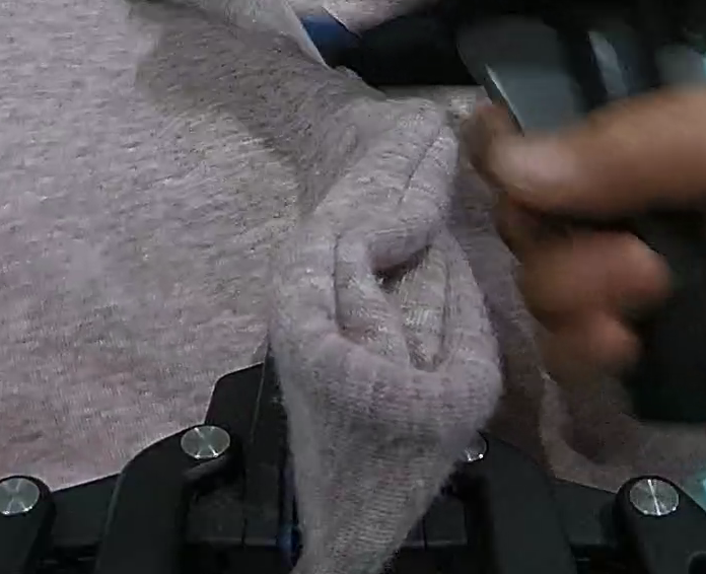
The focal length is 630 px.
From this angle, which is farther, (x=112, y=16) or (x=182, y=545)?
(x=112, y=16)

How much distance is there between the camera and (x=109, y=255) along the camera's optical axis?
0.13 meters

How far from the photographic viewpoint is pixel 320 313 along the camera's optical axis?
3.07 inches

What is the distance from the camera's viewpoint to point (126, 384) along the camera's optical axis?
0.13 m

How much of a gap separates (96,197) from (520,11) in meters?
0.11

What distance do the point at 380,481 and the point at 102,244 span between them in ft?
0.29

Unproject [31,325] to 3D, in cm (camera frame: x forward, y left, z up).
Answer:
(12.0, 6.7, -1.1)

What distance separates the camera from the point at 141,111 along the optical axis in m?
0.15

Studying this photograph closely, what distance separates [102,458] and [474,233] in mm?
99

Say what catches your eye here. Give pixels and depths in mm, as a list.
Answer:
- pale pink knitted garment (103, 170): 137 mm

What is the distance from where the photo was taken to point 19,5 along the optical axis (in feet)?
0.46

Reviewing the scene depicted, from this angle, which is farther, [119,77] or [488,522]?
[119,77]

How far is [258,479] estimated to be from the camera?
3.19 inches

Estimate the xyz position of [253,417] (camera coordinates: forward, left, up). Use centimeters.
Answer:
(9.2, 1.5, -2.0)

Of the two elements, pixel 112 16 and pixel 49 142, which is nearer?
pixel 49 142

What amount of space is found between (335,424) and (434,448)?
1.3 cm

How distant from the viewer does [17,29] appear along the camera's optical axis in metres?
0.14

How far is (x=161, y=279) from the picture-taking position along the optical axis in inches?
5.39
